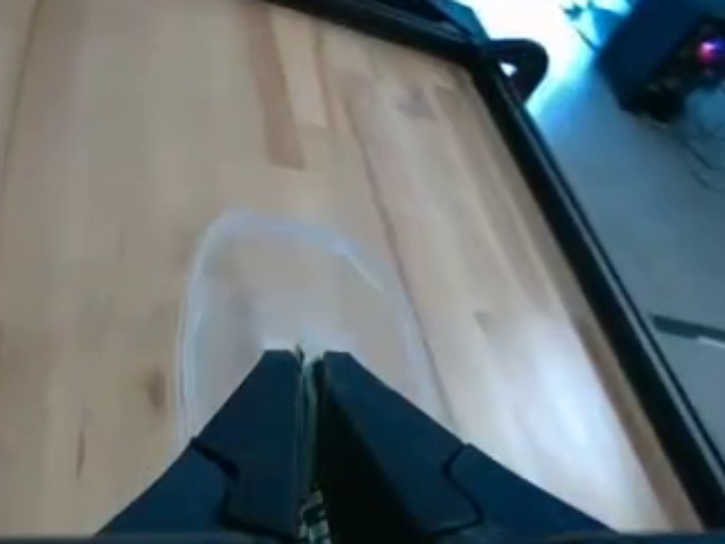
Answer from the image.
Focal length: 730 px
Guess how far the surface at (308, 50) is from the lens. In centimetres, please.
Approximately 53.2cm.

How far from the surface at (676, 402) is the surface at (222, 172), in centimetres?
27.1cm or so.

Is the surface at (245, 220) less than 16cm away from where the picture was taken? True or false?
False.

Would you say the surface at (676, 402) or the surface at (328, 12) is farther from the camera?
The surface at (328, 12) is further.

For this image, is the camera closer to the surface at (694, 278) or not, when compared with the surface at (168, 163)? True or false?
False.

What depth does the camera see the surface at (222, 172) at, in centimetres?
The surface at (222, 172) sits about 39.1cm away.

Tell me how far it is between the surface at (308, 50) and the surface at (245, 220). In centimetres, please.
Approximately 20.7cm.

